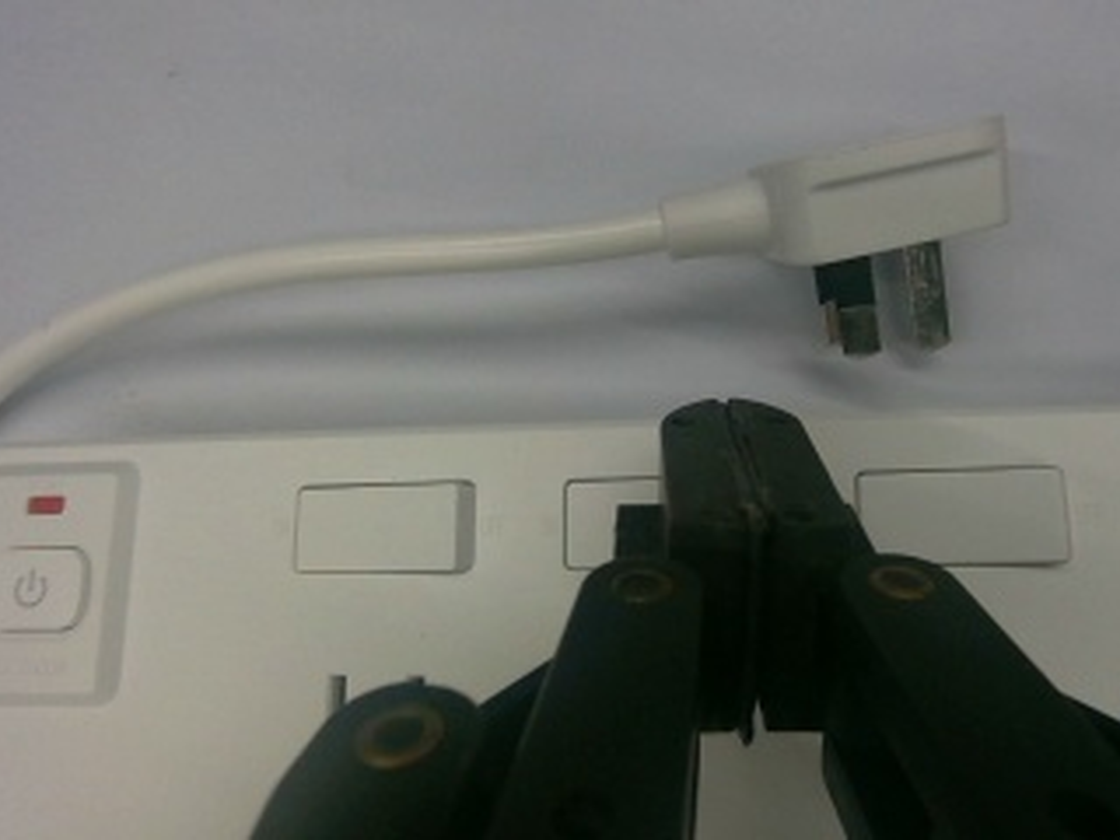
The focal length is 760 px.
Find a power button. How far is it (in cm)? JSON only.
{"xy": [36, 575], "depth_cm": 12.3}
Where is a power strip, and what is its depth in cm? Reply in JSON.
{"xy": [201, 579], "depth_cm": 12.2}
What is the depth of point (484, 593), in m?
0.116
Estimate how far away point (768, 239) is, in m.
0.121
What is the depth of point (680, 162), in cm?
15.1
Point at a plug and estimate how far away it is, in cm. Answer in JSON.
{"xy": [834, 208], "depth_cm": 10.9}
